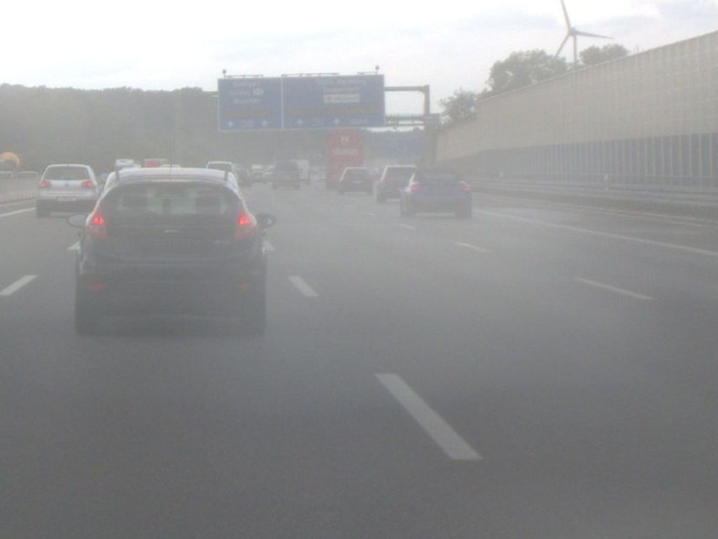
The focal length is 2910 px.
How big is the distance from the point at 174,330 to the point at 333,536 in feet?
44.4

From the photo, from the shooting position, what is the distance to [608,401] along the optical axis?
18713mm

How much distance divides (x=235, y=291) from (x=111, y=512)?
11.0m

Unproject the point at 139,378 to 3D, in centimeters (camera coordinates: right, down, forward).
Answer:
(-147, 73, 1955)

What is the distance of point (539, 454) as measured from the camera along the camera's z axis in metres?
15.1

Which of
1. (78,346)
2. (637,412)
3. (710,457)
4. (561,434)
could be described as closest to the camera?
(710,457)

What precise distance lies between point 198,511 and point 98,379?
23.2 feet

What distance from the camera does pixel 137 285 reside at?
76.6 feet

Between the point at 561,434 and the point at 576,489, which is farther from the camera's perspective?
the point at 561,434

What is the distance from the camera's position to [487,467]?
14.5 m

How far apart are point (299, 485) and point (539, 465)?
1.42m

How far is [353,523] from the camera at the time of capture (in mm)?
12196

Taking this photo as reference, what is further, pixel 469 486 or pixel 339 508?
pixel 469 486

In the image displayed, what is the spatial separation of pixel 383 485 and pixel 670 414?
4406 millimetres

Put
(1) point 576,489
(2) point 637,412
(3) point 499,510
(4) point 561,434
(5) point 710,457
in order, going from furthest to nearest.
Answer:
(2) point 637,412 > (4) point 561,434 > (5) point 710,457 > (1) point 576,489 > (3) point 499,510

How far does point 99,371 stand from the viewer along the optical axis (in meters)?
20.6

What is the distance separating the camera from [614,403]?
1835 centimetres

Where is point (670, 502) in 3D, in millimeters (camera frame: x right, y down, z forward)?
(1394, 1033, 13180)

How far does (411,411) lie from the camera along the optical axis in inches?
687

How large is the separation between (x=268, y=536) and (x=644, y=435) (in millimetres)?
5004

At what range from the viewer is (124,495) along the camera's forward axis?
42.8 feet

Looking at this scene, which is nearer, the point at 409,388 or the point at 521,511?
the point at 521,511

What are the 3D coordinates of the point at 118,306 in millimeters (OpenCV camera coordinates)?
(-1936, 297, 23413)
